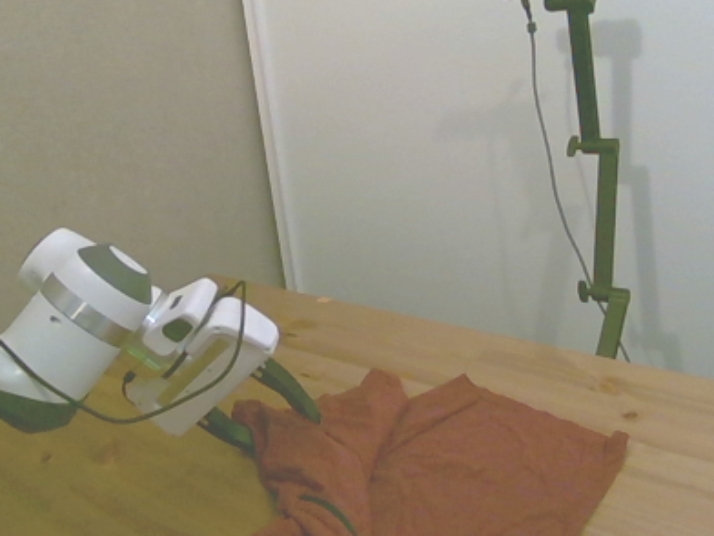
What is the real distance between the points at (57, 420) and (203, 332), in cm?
15.9
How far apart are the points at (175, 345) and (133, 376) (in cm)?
10.9
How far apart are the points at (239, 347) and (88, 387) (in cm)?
15.6
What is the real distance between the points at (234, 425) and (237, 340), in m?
0.14
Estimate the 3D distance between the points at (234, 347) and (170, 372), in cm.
7.7
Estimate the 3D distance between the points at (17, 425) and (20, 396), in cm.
3.2
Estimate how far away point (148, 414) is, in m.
0.81
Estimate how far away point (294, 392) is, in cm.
77.8
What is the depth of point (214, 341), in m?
0.75
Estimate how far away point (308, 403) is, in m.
0.79
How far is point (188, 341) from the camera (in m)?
0.74
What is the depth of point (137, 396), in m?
0.80
